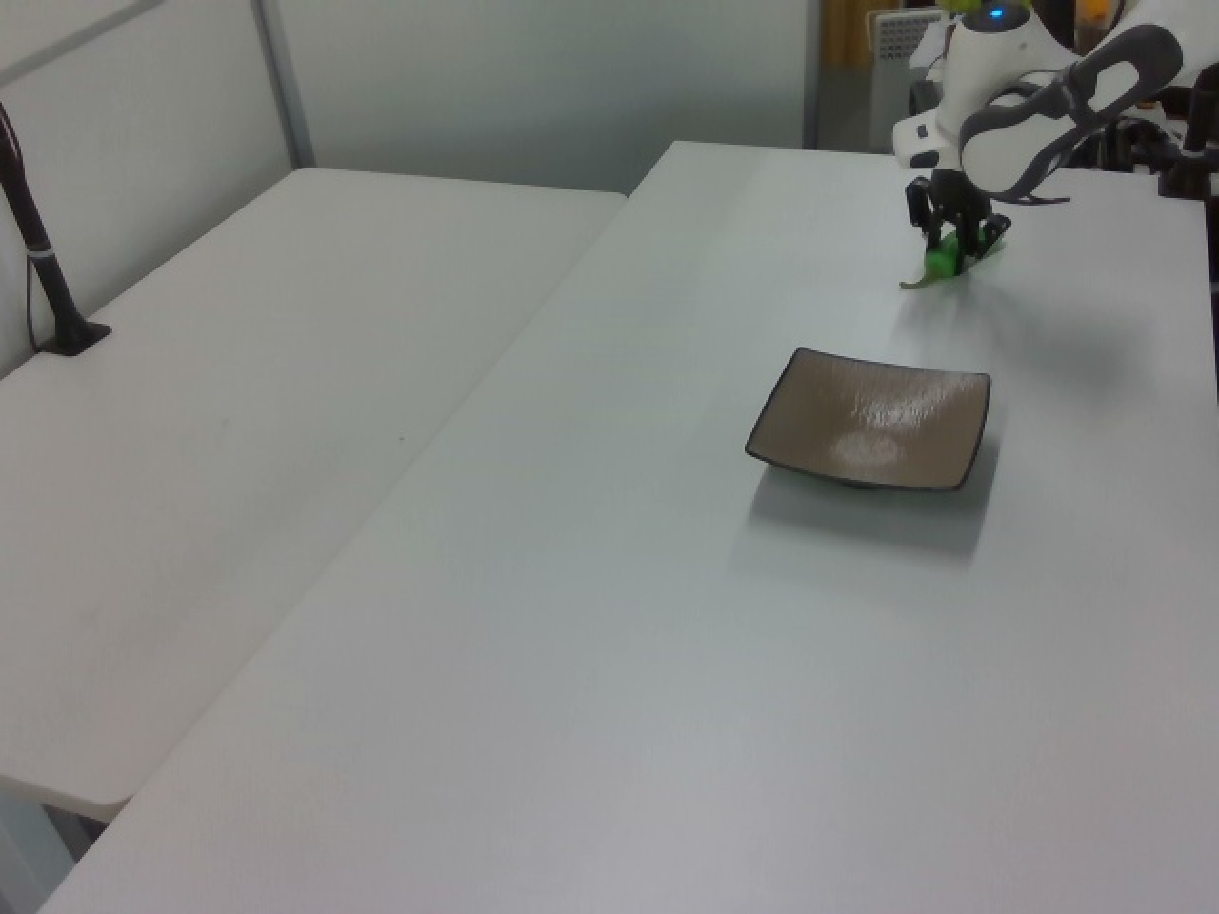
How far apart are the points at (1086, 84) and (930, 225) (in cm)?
39.9
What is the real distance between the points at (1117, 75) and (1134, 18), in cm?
5.0
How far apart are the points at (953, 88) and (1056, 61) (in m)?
0.110
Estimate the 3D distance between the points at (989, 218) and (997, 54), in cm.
23.9
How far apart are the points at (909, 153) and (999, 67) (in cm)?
14.2
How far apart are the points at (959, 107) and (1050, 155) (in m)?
0.166
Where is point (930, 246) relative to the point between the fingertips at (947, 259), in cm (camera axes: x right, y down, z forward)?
-2.4, -1.6, -0.8
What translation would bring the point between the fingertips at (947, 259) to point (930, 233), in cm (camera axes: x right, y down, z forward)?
-3.0, -3.0, -2.7
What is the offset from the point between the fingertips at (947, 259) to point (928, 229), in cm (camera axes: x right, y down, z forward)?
-3.3, -3.4, -2.9
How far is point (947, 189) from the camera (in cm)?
138.5
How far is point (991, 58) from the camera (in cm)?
122.4
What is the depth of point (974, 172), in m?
1.214
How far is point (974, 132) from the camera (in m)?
1.198
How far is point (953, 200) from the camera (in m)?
1.392
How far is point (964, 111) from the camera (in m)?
1.287
